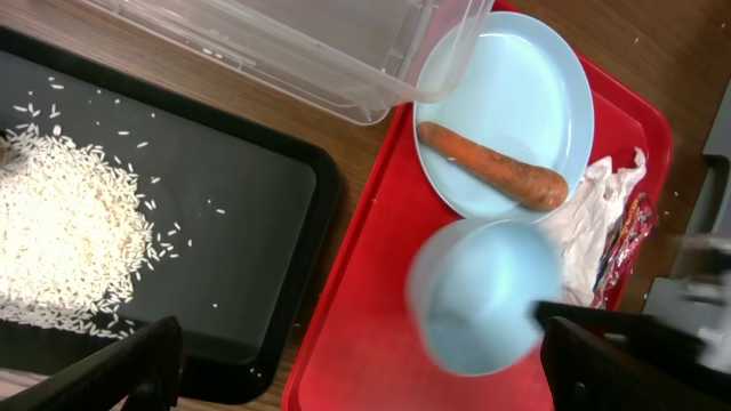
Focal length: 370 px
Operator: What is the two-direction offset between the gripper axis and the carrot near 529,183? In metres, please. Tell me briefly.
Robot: The gripper should go 0.137 m right and 0.047 m down.
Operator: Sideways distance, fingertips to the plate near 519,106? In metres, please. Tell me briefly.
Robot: Roughly 0.140 m right for the plate near 519,106.
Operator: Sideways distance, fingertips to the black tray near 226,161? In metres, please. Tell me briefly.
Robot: Roughly 0.103 m left for the black tray near 226,161.
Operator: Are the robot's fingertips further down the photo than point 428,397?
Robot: No.
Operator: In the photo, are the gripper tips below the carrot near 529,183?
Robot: Yes.
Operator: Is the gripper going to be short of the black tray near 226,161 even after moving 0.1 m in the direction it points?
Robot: yes
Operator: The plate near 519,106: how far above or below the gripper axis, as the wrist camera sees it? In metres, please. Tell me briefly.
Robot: Around 0.005 m up, I think.
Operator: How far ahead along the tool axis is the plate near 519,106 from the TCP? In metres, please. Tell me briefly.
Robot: 0.275 m from the fingertips.
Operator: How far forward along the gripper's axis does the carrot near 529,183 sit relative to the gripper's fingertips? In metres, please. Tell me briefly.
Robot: 0.217 m or so.
